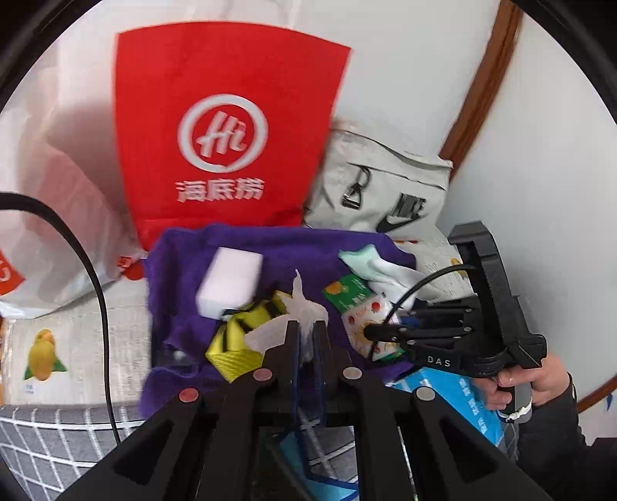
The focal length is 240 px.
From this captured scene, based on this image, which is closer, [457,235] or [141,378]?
[457,235]

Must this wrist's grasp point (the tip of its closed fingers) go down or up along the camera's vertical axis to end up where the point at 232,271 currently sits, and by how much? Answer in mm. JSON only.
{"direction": "up", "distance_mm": 31}

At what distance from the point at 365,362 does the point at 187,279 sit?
0.223 meters

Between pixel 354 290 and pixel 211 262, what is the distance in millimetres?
183

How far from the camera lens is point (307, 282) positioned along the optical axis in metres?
0.302

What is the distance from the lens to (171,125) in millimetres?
163

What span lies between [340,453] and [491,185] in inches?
27.11

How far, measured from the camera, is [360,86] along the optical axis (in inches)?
12.70

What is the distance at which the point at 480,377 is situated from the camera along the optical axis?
125mm

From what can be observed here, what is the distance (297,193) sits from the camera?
28.1 cm

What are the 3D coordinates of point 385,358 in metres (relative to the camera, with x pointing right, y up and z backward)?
(0.089, -0.101, -0.239)

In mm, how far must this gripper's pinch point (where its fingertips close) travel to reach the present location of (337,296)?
168

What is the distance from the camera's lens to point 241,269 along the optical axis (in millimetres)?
240

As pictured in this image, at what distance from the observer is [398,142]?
34.5 cm

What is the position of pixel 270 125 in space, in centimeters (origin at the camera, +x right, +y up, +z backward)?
(-3.3, 13.9, -20.1)

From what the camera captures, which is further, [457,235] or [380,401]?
[457,235]

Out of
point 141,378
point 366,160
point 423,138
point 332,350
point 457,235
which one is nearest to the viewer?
point 332,350

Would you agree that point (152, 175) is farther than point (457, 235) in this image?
Yes

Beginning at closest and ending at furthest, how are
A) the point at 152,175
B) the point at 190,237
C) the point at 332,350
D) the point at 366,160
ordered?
the point at 332,350 < the point at 152,175 < the point at 190,237 < the point at 366,160

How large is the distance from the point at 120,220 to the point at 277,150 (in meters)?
0.212

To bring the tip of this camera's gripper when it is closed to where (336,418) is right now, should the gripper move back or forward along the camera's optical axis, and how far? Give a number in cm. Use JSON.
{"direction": "back", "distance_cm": 6.4}

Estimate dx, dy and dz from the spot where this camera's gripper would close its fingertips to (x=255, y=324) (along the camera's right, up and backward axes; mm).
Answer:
(-41, -14, -65)

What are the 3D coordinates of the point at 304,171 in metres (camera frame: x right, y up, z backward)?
(0.000, 0.112, -0.260)

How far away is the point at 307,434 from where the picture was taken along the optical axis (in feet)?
0.599

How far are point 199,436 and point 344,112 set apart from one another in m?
0.463

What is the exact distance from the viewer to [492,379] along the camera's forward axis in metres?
0.144

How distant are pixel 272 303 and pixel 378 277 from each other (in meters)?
0.152
